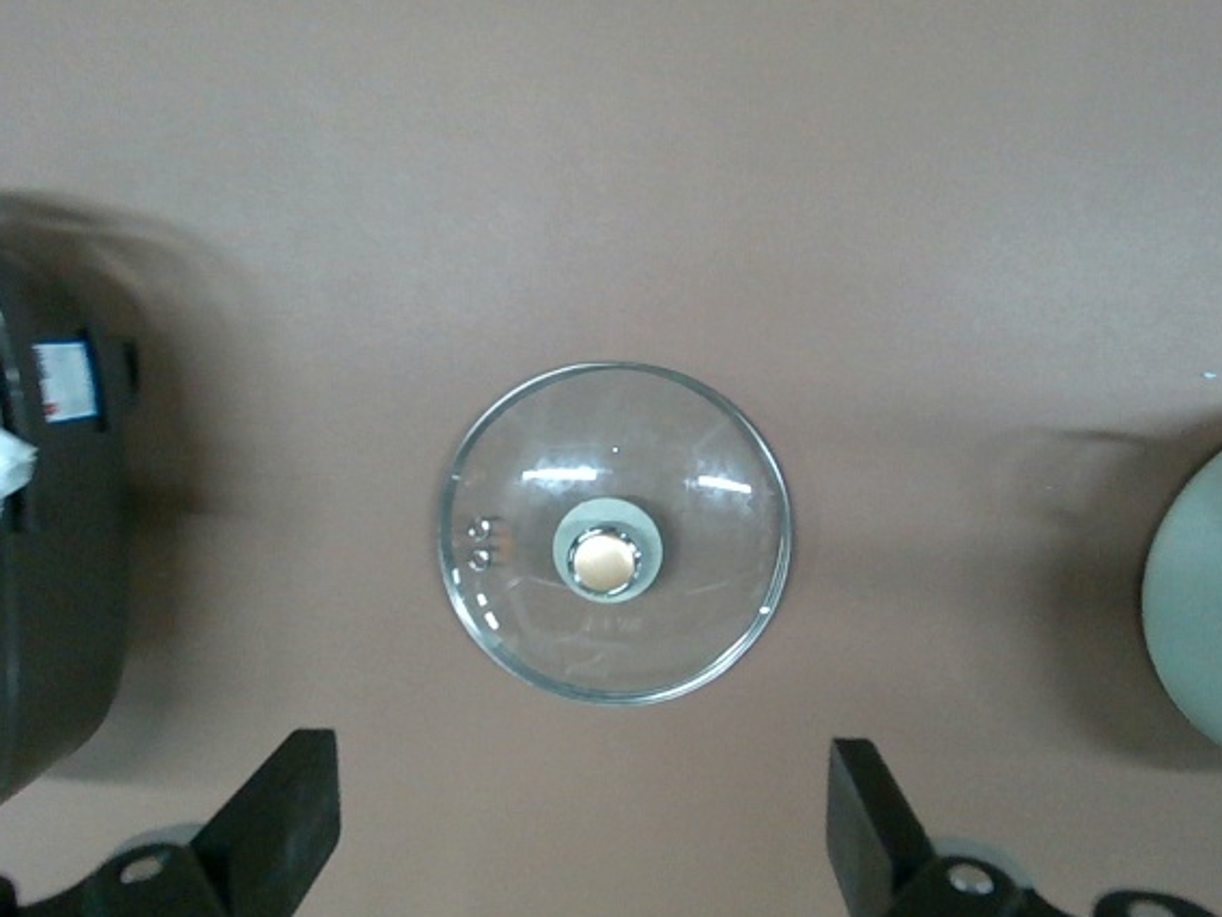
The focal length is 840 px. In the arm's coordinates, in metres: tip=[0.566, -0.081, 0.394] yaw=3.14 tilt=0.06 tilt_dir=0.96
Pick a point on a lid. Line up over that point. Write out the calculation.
Lid: at (618, 522)
Spot straight below the gripper: (643, 476)
Offset right in the picture ≈ -0.015 m
Offset up in the picture ≈ -0.023 m
Picture right, in the arm's axes = (cos(yaw), sin(yaw)) = (cos(3.14), sin(3.14)) = (-1.000, 0.002)
Picture up, in the arm's axes = (-sin(yaw), cos(yaw)) = (-0.002, -1.000)
Move = offset right × picture right + offset up × picture up = -0.015 × (-1.000, 0.002) + (-0.023) × (-0.002, -1.000) = (0.015, 0.023) m
New position = tip + move = (0.566, -0.081) + (0.015, 0.023) = (0.581, -0.058) m
Distance to move = √(0.015² + 0.023²) = 0.027 m
Lined up already (within 0.02 m)? 0.027 ≥ 0.02, so no
